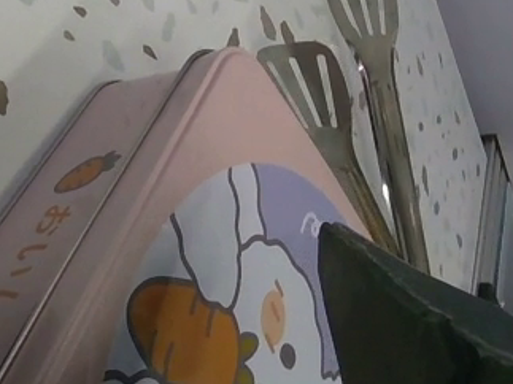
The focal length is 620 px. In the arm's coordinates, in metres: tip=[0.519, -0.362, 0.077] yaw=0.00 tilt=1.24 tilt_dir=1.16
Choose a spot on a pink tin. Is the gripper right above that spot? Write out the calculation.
Pink tin: pixel (162, 165)
Going straight down, the gripper lands at: (141, 234)
Gap right in the image ≈ 0.008 m
Gap up in the image ≈ 0.017 m
Image right, in the arm's axes = (cos(yaw), sin(yaw)) = (cos(0.00), sin(0.00)) = (1.000, 0.000)
Image up, in the arm's axes = (-sin(yaw), cos(yaw)) = (0.000, 1.000)
Move = gap right * image right + gap up * image up = 0.008 * (1.000, 0.000) + 0.017 * (0.000, 1.000) = (0.008, 0.017) m
New position = tip + move = (0.519, -0.362) + (0.008, 0.017) = (0.527, -0.345) m
Distance to move = sqrt(0.008^2 + 0.017^2) = 0.019 m
Lined up (within 0.02 m)? 0.019 < 0.02, so yes
